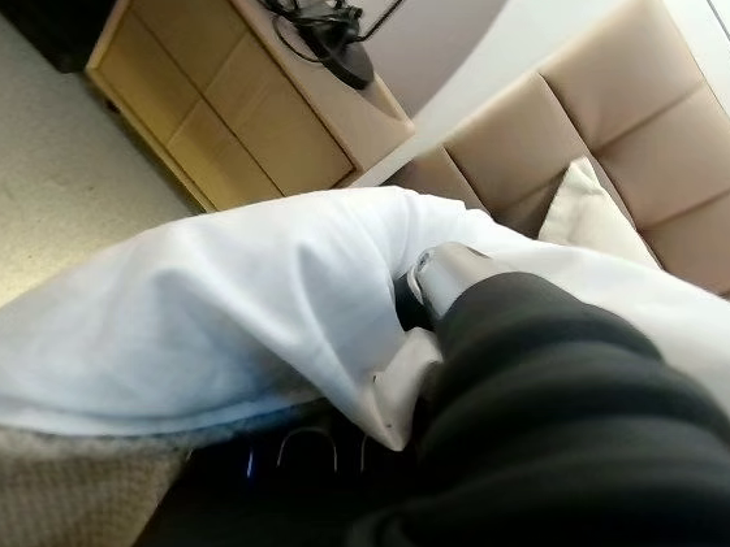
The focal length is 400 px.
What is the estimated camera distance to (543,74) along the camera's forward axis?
2.553 feet

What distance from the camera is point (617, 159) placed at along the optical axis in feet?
2.548

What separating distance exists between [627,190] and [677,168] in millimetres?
81

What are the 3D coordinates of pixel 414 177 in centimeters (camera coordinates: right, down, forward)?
(10.9, -20.7, 86.2)

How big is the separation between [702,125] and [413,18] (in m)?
0.587

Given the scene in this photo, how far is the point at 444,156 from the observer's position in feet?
2.776

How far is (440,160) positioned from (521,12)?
13.28 inches

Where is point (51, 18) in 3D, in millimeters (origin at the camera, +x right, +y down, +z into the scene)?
(-537, -438, 668)

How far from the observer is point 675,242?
0.793 meters

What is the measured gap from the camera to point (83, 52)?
0.683 meters

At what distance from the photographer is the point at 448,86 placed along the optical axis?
0.912 metres

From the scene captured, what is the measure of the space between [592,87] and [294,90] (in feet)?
1.808

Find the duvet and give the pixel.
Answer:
[198,312]

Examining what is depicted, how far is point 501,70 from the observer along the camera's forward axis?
0.874m

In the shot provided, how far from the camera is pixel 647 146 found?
75.2 cm
